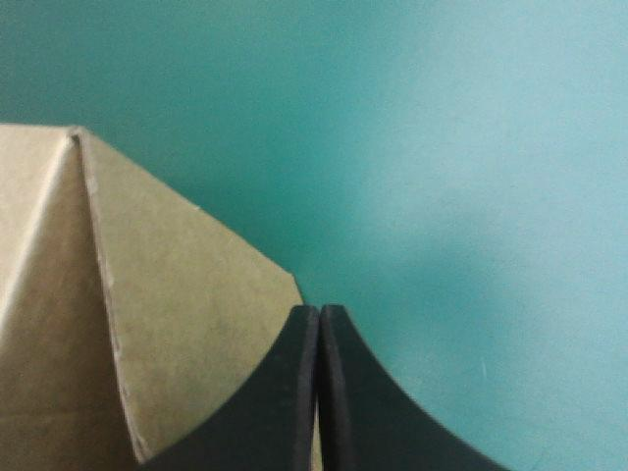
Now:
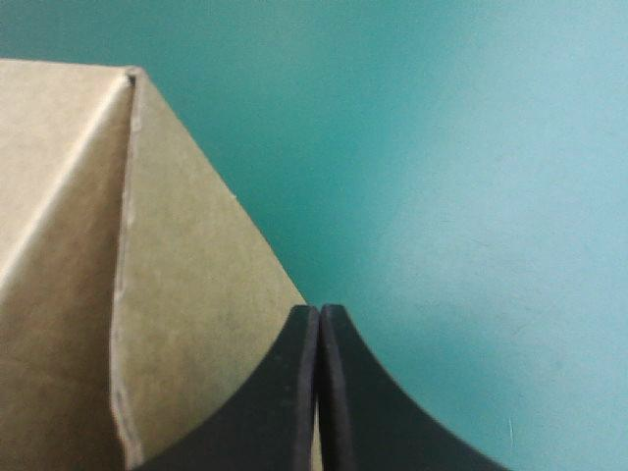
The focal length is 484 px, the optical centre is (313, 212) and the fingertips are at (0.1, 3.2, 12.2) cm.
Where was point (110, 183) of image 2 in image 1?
[73, 237]
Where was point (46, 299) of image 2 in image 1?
[33, 357]
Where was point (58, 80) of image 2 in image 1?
[5, 146]
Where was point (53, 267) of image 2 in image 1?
[34, 327]
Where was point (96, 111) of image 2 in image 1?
[46, 177]
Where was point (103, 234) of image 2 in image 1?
[75, 283]
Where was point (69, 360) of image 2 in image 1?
[65, 398]
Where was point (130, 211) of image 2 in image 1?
[109, 273]
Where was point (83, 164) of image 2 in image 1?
[44, 231]
